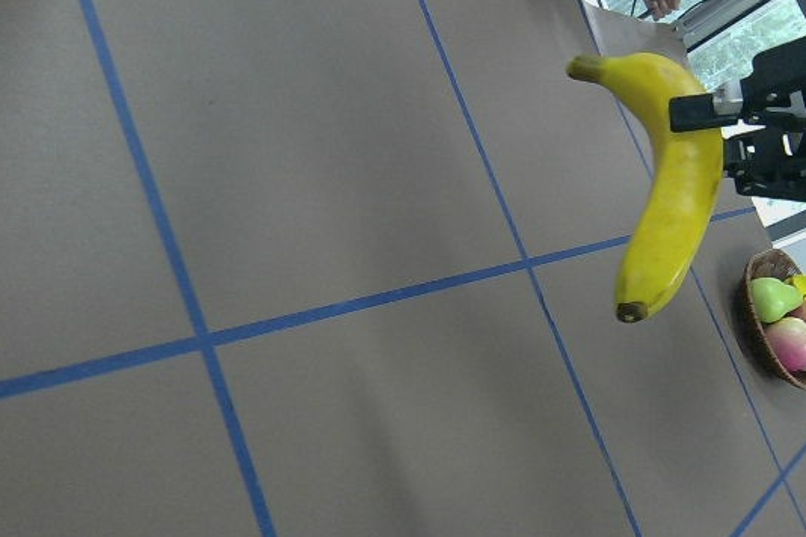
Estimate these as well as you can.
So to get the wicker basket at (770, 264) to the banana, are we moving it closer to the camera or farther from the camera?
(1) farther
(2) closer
2

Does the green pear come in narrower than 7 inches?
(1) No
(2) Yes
2

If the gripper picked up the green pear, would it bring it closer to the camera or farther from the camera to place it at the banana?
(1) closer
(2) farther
1

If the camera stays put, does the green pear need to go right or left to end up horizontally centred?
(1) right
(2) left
2

